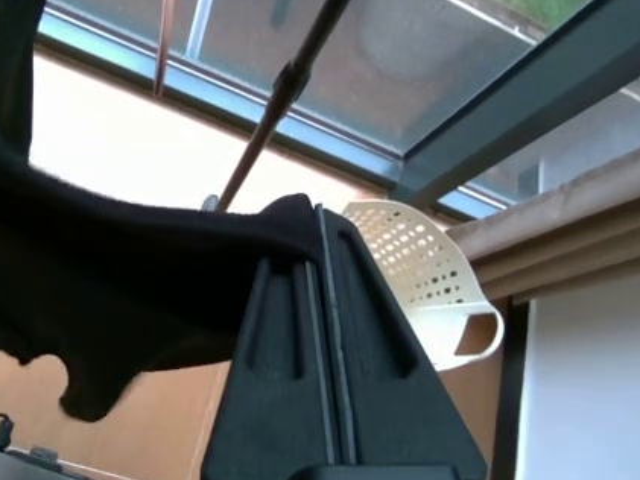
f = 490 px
the point at 70,81 depth - 1197 millimeters
Euclidean distance the point at 481,404 to the point at 544,237 - 511 millimeters
measured depth of the point at 548,468 - 1179 millimeters
depth at the point at 481,404 - 1390 millimeters
